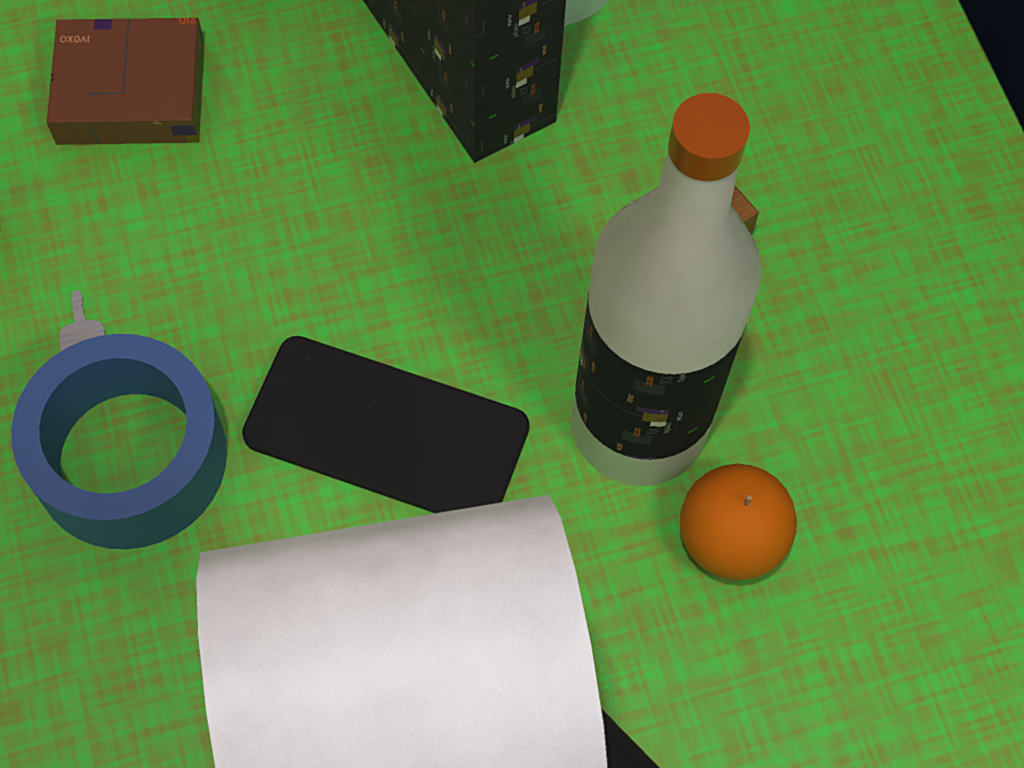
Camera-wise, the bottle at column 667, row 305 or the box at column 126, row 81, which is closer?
the bottle
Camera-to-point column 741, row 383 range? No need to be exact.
roughly 36 inches
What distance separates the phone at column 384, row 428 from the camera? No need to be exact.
roughly 35 inches
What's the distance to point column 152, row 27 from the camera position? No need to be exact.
roughly 39 inches
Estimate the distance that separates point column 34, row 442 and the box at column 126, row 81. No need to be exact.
roughly 9 inches
